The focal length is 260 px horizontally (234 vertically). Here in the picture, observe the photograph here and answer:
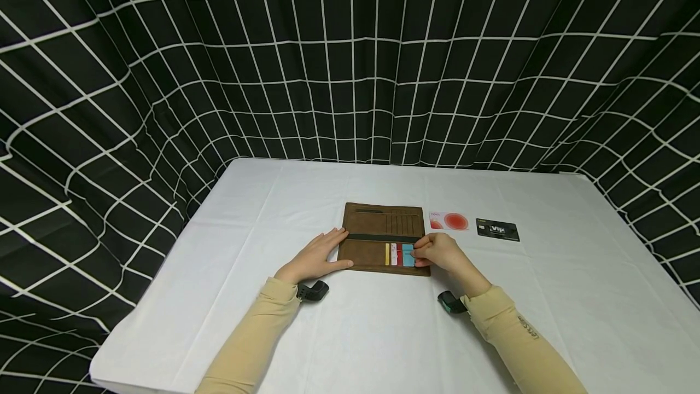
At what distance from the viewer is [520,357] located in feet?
1.133

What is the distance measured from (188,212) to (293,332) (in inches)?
17.29

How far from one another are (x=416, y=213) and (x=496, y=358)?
318 mm

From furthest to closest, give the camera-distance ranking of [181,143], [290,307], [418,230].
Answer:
[181,143] → [418,230] → [290,307]

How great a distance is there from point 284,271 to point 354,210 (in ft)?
0.753

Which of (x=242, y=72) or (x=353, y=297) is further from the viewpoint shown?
(x=242, y=72)

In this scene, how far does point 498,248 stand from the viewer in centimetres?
54.7

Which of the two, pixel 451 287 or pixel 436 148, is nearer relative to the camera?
pixel 451 287

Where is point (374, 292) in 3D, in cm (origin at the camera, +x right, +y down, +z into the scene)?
(5.7, 19.9, 48.9)

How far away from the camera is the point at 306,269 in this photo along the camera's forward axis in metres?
0.471

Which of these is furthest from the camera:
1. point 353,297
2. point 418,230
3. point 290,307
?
point 418,230

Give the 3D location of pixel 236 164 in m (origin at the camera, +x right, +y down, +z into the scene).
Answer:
(-0.313, -0.104, 0.759)

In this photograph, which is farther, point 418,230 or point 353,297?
point 418,230

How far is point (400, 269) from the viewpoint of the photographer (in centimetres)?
51.3

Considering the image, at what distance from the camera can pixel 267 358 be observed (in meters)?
0.401

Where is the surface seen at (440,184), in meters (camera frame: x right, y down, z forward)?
(0.254, -0.037, 0.687)

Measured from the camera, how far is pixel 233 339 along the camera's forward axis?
1.272 feet

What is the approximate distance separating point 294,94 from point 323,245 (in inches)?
15.57

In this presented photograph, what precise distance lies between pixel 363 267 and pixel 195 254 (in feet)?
1.167

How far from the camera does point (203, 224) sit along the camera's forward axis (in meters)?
0.611

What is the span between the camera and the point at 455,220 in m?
0.598

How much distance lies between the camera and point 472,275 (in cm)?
40.5

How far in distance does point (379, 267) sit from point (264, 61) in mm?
532
